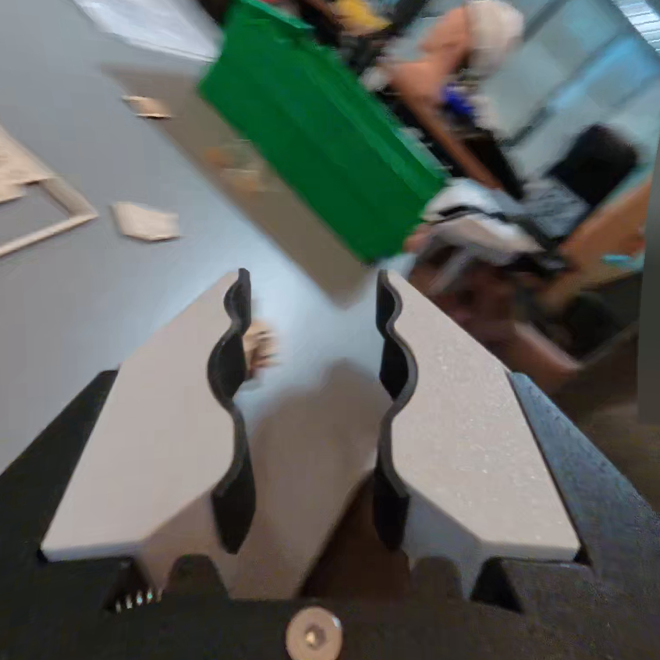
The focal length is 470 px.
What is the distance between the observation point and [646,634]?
0.056 metres

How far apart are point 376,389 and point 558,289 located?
8.297 ft

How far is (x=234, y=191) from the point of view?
0.415m

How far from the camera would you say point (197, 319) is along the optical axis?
0.354 feet

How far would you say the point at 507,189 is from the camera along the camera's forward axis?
166.5 centimetres

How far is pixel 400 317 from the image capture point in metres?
0.110

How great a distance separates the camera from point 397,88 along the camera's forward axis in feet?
5.325

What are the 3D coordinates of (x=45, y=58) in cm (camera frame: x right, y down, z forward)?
(-20.7, -19.8, 33.1)

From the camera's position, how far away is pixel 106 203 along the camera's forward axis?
0.933 ft

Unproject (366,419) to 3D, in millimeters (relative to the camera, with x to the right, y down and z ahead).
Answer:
(26, 63, 341)

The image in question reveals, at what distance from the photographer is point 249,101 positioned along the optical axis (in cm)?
48.4

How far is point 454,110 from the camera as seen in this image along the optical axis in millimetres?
1680

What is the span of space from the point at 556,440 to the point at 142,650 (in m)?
0.067

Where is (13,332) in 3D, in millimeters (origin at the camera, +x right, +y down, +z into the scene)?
(-134, 0, 195)
